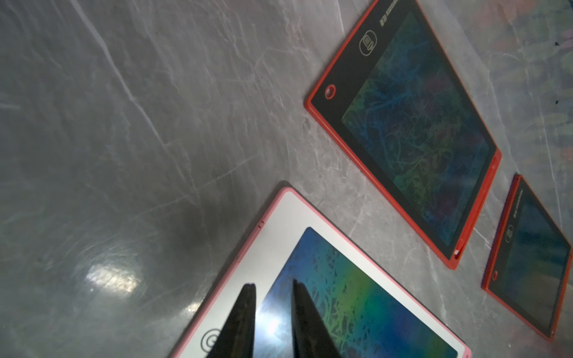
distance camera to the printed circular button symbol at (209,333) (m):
0.117
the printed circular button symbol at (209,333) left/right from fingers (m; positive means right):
-0.042
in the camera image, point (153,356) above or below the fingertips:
below
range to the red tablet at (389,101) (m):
0.166
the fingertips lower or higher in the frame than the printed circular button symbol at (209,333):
higher
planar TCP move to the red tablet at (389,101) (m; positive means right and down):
0.090, -0.067
